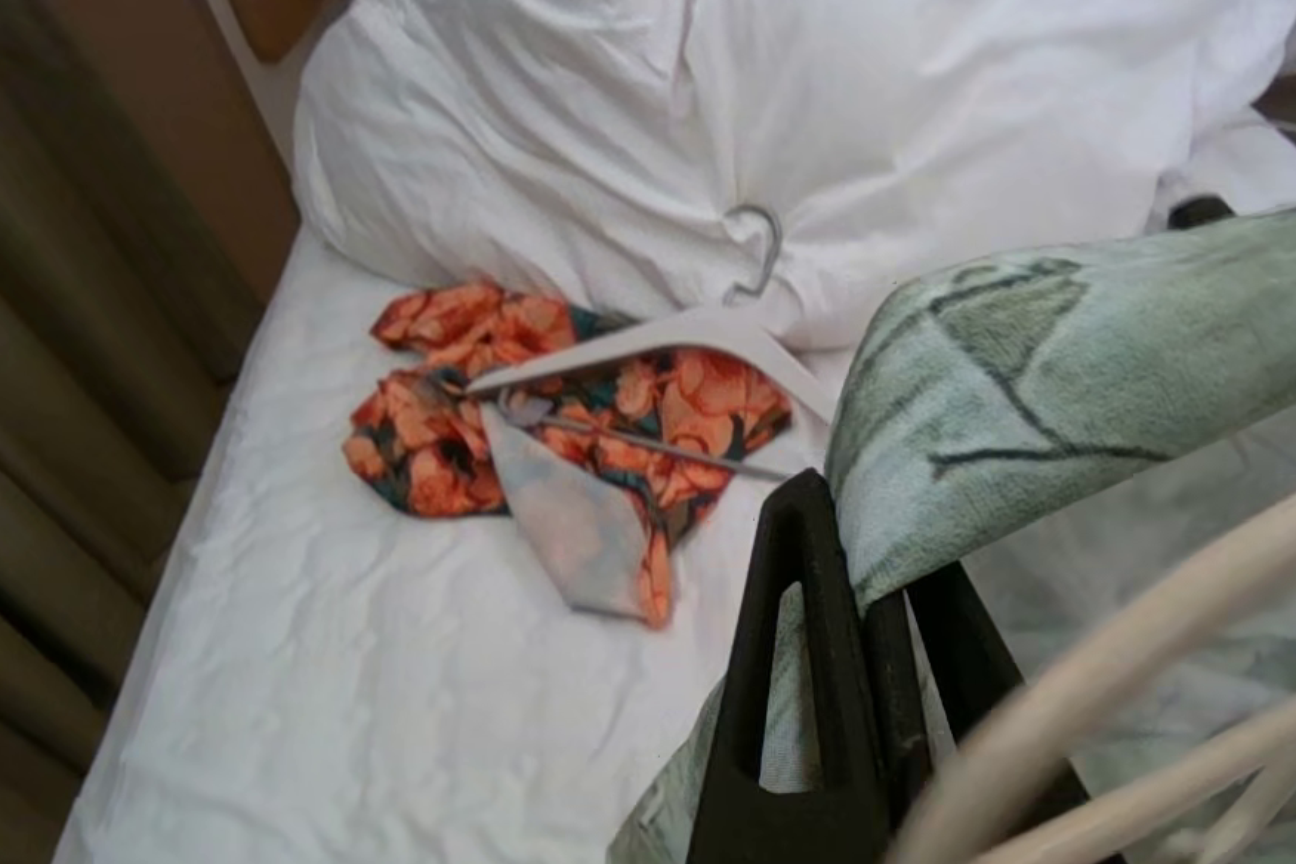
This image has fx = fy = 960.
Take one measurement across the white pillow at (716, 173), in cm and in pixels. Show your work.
Actual size: about 92.1 cm
Edge pixels: (296, 173), (1163, 173)
Size in the image = 1163 - 296 = 867 px
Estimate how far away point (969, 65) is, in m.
0.80
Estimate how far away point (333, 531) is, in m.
0.85
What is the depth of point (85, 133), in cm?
158.1
